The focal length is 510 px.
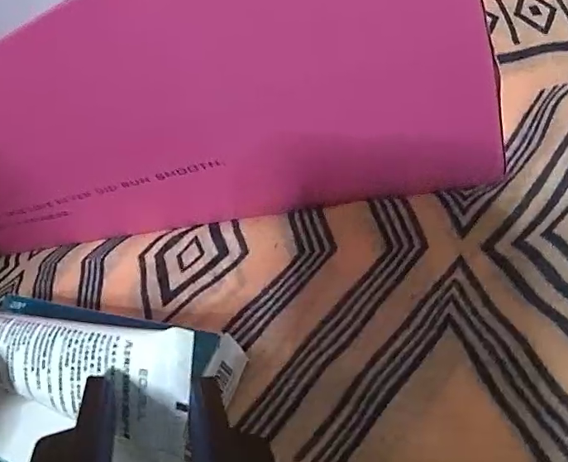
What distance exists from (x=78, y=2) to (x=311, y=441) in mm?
137

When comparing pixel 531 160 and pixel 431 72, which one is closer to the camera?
pixel 431 72

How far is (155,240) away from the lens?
212 millimetres

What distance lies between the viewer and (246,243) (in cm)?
19.0

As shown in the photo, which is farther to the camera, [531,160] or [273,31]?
[531,160]

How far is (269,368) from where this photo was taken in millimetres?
151

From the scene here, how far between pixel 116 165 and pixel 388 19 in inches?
4.40

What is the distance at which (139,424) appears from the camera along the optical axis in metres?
0.12

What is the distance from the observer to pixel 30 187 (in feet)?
0.65

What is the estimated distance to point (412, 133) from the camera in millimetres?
153

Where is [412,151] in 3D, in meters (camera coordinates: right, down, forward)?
(0.042, -0.025, 0.158)

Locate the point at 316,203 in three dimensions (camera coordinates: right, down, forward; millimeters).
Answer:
(12, -10, 185)

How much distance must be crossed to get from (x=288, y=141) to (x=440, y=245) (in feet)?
0.19

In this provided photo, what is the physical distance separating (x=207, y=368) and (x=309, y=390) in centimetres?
3.0

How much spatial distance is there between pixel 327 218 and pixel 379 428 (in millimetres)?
79

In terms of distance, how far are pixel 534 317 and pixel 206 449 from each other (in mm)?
95

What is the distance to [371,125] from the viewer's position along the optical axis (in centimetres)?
15.3

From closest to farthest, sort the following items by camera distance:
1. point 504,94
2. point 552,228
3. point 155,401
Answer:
1. point 155,401
2. point 552,228
3. point 504,94

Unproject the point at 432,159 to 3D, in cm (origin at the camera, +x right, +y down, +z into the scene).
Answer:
(4.9, -2.3, 16.0)

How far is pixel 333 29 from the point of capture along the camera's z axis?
12.8 cm

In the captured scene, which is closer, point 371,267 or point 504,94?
point 371,267

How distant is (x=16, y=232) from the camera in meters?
0.23

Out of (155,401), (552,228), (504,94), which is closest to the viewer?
(155,401)
